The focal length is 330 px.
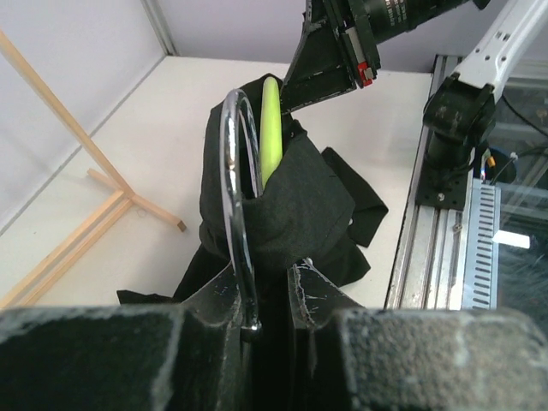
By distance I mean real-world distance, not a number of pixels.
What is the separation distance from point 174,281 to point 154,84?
584mm

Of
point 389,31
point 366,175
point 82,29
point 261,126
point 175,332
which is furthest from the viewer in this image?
point 82,29

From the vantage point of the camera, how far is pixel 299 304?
3.10 inches

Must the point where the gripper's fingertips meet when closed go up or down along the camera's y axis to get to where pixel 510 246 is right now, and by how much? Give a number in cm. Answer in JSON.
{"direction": "down", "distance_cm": 3.7}

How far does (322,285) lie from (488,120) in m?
0.460

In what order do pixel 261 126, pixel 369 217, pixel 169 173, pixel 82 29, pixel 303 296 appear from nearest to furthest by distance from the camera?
pixel 303 296, pixel 261 126, pixel 369 217, pixel 169 173, pixel 82 29

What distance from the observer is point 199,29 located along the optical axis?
0.894 m

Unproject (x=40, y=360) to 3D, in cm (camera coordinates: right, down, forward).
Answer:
(-2.2, 1.5, 3.1)

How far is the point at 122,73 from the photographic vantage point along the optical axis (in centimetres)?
86.0

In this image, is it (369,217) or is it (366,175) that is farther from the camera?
(366,175)

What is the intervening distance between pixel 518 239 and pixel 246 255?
512mm

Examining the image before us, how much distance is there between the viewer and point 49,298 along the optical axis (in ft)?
1.771

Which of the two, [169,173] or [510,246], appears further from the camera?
[169,173]

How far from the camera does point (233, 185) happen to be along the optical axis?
0.085m

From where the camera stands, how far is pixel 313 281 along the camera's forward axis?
0.312ft

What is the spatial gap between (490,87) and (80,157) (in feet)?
2.580

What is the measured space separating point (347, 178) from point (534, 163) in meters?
0.299

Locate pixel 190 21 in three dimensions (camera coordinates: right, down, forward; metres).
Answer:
(-0.231, -0.494, 0.887)

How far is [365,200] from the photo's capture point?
532 mm

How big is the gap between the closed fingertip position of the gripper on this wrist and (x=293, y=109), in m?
0.208

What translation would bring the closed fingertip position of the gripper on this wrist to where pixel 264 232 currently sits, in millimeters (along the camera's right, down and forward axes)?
(-2, -10, -44)

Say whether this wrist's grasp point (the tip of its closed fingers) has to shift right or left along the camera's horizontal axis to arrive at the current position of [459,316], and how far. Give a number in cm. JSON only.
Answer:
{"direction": "right", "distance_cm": 2.1}

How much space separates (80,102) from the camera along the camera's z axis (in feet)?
2.535

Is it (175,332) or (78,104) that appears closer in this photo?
(175,332)

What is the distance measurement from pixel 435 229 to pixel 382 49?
1.566 ft

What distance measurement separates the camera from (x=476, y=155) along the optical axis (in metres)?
0.555

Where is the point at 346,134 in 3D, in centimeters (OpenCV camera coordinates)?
(13.4, -13.7, 64.2)
